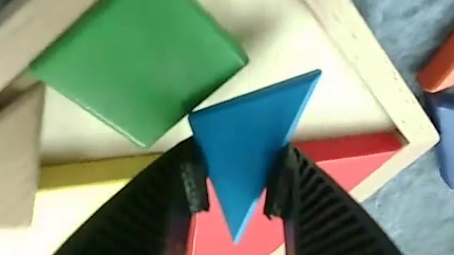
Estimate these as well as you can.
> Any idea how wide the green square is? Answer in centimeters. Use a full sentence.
In reality, the green square is 3.3 cm wide.
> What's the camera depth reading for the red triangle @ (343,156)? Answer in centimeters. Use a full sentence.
The camera depth at the red triangle @ (343,156) is 14.2 cm.
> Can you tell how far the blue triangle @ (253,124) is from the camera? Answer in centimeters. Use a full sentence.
Relative to the camera, the blue triangle @ (253,124) sits at a depth of 11.0 cm.
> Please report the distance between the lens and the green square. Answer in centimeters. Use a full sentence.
The distance between the lens and the green square is 10.1 cm.
